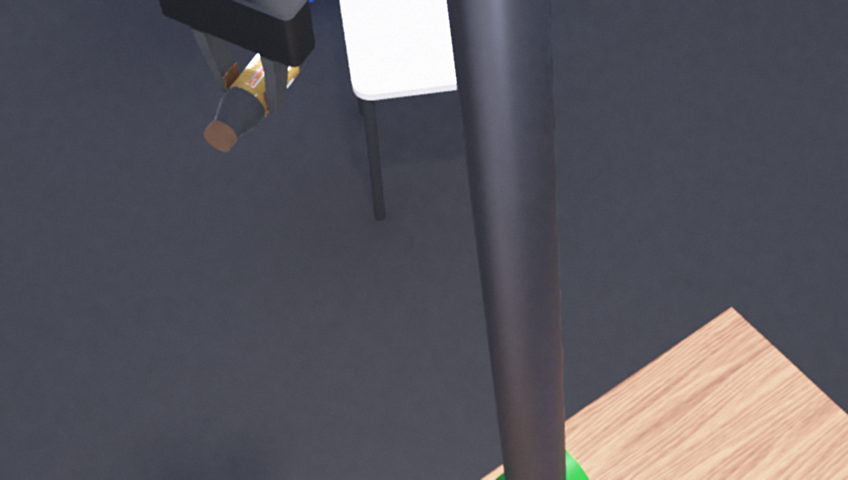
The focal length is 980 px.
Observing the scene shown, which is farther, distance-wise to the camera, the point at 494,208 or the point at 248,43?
the point at 248,43

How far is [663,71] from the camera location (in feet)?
9.190

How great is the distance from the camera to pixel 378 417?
2.170 metres

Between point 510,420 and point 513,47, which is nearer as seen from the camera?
point 513,47

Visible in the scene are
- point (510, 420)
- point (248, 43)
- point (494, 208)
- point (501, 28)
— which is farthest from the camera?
point (248, 43)

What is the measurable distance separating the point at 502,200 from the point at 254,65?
1.467 ft

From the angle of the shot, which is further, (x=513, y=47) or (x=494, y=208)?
(x=494, y=208)

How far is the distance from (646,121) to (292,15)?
1.999 meters

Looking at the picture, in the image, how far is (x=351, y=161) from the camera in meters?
2.628

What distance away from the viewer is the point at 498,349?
2.405 ft

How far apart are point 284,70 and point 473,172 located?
37.4 cm

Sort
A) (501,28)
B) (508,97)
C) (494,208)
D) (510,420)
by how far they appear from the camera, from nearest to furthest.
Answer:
(501,28) → (508,97) → (494,208) → (510,420)

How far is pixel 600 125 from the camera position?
268.1 cm

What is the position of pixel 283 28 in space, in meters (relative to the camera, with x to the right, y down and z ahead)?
(-0.119, -0.180, 0.833)

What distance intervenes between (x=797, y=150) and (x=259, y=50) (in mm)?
2072

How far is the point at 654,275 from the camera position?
237.8 centimetres

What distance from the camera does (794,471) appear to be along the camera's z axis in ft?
3.583

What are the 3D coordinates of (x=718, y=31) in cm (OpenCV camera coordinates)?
(87.0, -61.6, 289.6)

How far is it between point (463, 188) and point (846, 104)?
1.097 m

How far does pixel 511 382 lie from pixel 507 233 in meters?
0.167

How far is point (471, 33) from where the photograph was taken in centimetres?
52.6

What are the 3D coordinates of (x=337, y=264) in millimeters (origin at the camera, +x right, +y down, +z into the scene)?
(-214, 61, 2424)

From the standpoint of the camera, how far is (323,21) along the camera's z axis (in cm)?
297.3
